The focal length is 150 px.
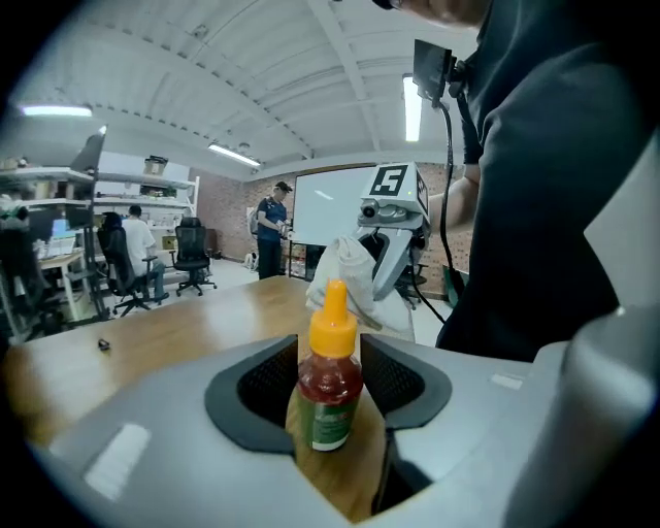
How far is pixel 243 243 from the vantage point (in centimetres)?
419.6

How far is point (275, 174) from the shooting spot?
11.806ft

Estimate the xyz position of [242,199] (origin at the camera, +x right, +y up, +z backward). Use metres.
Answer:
(-2.581, 1.826, -4.096)

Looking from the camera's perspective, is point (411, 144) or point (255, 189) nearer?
point (411, 144)

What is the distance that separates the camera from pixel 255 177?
12.682 feet

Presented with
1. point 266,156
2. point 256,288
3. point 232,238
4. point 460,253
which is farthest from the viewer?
point 232,238

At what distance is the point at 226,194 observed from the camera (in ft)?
14.257

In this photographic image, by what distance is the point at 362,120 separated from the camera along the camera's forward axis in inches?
80.21

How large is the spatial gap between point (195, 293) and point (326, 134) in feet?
11.862

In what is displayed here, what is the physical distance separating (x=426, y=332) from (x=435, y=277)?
1269 millimetres

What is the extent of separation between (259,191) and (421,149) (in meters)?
3.996

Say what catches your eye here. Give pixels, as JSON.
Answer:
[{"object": "bottle", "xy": [331, 384]}]

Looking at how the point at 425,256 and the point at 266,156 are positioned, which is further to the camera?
the point at 266,156

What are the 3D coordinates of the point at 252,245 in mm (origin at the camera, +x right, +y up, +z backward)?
(-2175, 422, -4079)

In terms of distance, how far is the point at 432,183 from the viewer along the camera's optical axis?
233.5cm

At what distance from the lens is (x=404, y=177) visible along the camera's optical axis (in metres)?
0.181

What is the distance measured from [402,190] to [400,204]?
0.019 meters

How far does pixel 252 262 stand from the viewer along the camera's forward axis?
3690 millimetres
